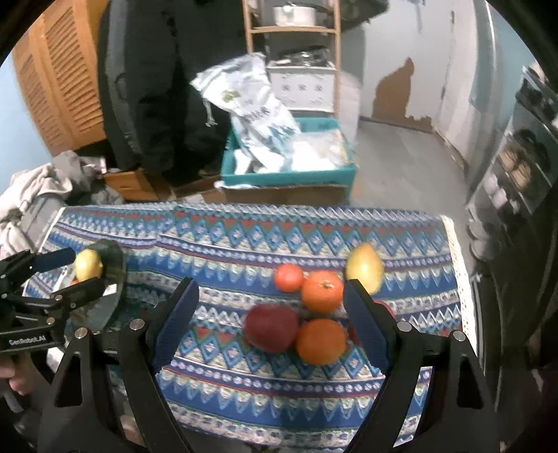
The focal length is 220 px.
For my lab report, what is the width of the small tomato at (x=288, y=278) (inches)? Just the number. 1.8
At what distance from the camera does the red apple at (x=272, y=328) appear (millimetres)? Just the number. 244
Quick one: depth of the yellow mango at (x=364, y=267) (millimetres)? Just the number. 283
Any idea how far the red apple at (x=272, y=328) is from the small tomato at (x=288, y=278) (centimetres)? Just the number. 8.2
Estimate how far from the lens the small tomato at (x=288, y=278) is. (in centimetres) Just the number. 30.6
